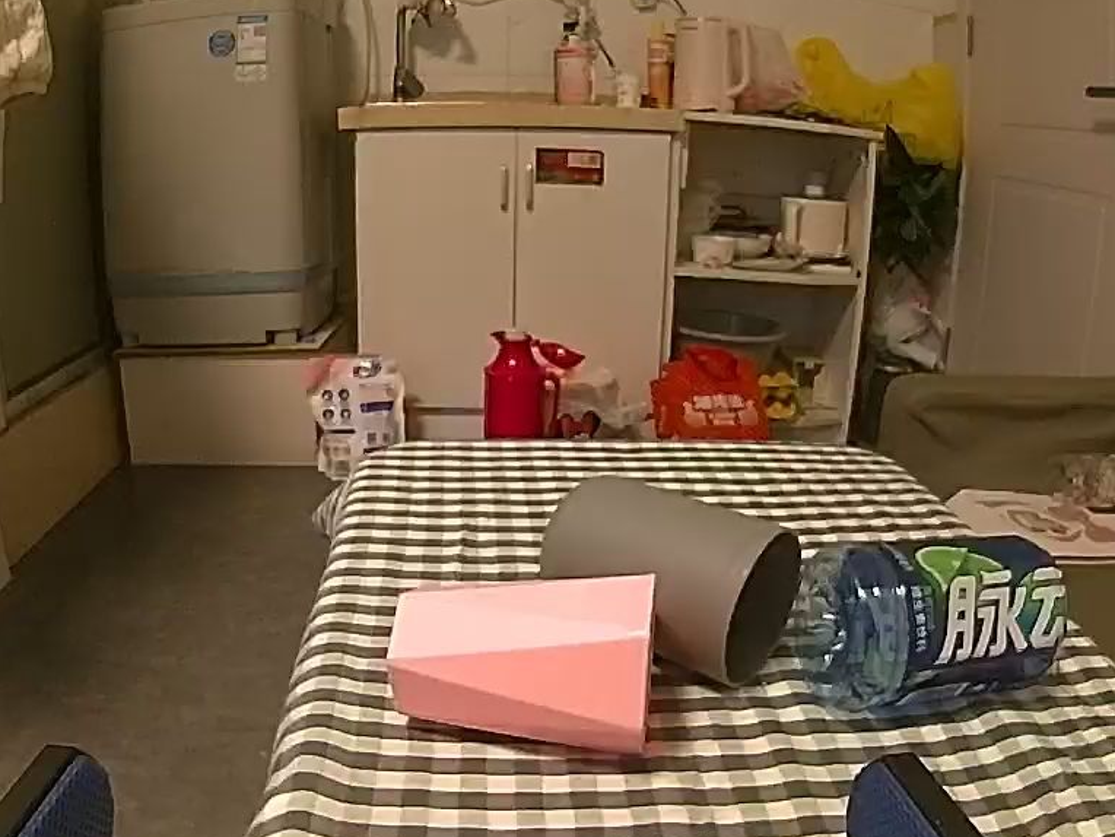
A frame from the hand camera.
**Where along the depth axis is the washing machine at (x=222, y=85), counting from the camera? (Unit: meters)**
1.707 meters

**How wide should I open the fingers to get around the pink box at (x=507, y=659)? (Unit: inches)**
2.2 inches

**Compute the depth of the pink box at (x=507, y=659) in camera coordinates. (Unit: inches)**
12.1 inches

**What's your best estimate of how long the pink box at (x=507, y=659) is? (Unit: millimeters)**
94 millimeters

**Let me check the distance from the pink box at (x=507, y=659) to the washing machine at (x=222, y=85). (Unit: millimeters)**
1767 millimeters

